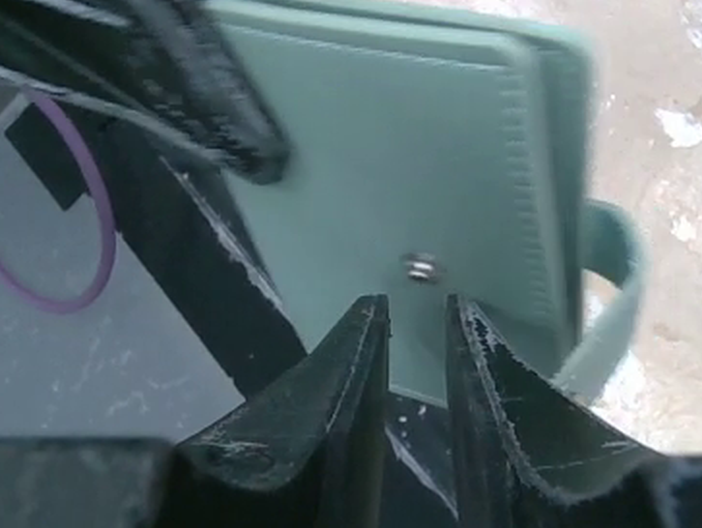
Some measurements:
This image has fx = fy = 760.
The distance from the camera to point (685, 395) comes out to 0.34 m.
Measured from the camera, point (260, 358) is 0.40 m away.
The picture puts point (287, 72) at a depth of 0.13 m.
The depth of point (70, 113) exceeds that of point (542, 175) by 0.33 m.
Along the camera's viewing axis, point (670, 401) is 0.34 m out.
As the crow flies, point (670, 401) to point (262, 124) is 0.28 m.
The range from the camera to point (262, 124) is 0.14 m.
Between point (287, 72) and point (70, 113), the distance is 0.36 m.
